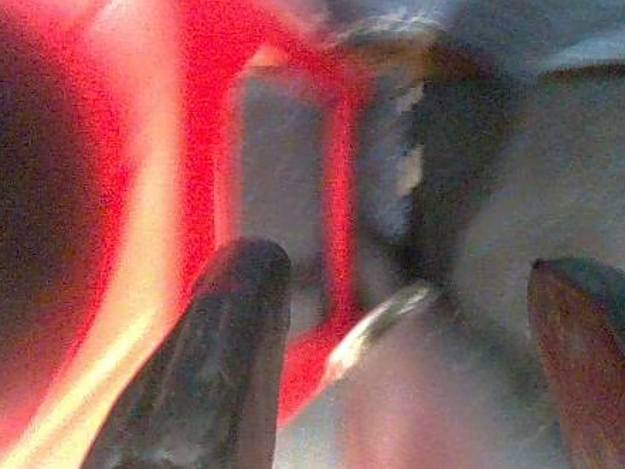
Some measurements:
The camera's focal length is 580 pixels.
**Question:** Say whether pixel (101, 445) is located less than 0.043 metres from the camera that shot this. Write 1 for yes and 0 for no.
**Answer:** 0

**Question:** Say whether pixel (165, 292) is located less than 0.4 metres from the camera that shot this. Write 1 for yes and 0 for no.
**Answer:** 1

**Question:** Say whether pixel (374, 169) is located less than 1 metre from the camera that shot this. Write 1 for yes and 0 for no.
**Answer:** 1

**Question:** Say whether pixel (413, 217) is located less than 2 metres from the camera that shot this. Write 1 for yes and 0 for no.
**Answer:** 1

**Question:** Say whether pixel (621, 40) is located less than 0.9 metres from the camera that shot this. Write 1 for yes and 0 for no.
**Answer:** 1

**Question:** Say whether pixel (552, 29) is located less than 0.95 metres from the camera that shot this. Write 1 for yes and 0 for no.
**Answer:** 1

